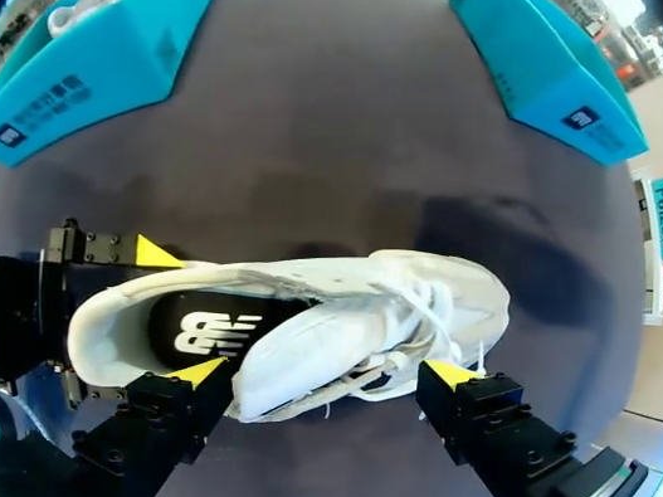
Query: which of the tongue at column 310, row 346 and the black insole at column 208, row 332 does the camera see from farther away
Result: the black insole
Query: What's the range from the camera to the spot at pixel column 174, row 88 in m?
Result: approx. 0.211 m
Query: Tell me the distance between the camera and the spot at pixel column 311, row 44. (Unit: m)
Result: approx. 0.237 m
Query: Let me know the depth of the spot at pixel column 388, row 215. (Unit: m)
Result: approx. 0.220 m
